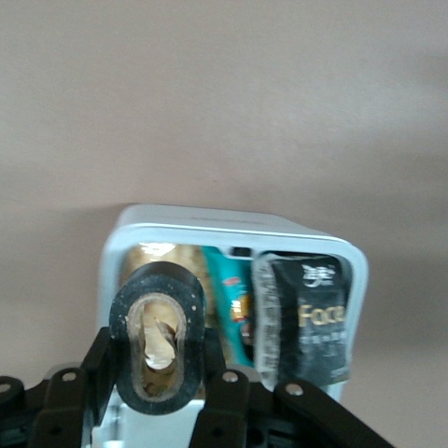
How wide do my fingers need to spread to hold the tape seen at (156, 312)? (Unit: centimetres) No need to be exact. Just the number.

4

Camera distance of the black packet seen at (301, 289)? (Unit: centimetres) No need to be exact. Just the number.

19

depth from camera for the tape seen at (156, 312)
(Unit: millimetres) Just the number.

154

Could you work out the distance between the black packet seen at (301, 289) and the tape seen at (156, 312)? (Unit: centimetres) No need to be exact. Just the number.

8

